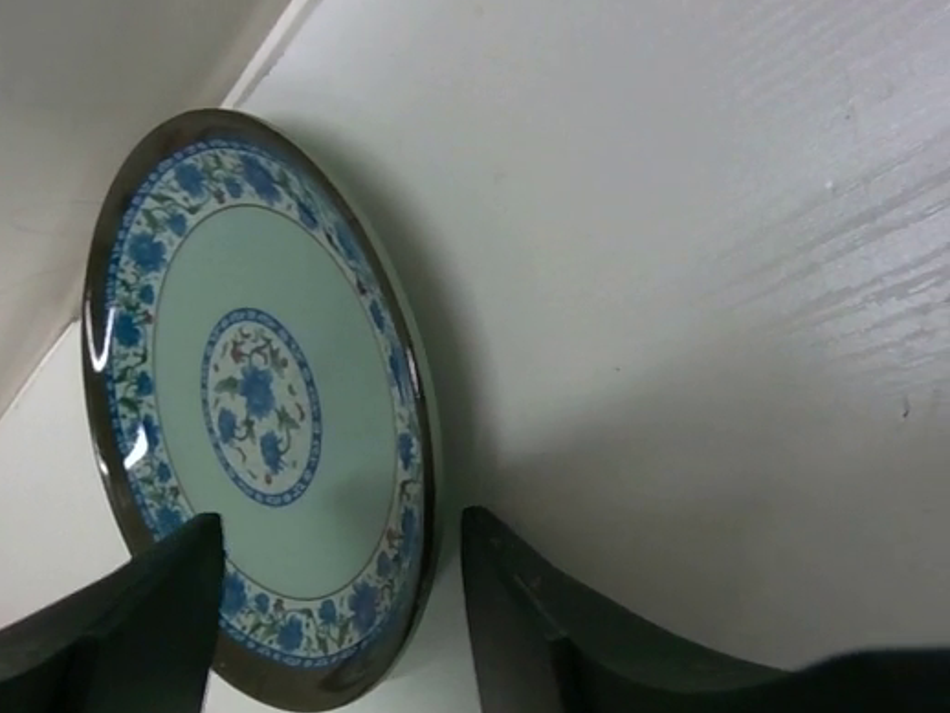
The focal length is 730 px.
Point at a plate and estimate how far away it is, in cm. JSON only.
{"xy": [257, 374], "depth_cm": 19.1}
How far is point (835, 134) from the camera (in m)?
0.09
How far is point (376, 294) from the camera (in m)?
0.14
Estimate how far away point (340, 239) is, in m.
0.15
